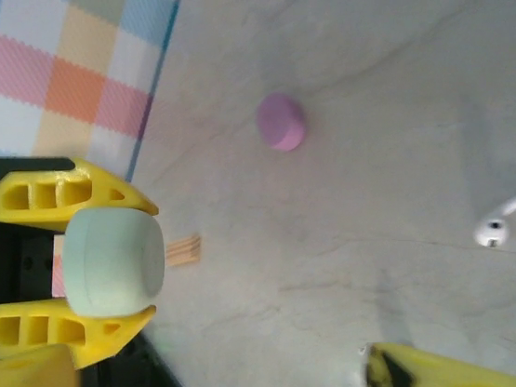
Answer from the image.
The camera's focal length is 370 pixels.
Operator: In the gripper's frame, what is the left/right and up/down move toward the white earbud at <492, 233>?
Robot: You'd move 153 mm to the right and 21 mm down.
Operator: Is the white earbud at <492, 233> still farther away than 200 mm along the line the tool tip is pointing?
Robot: No
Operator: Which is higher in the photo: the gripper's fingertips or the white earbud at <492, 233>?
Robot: The white earbud at <492, 233> is higher in the photo.
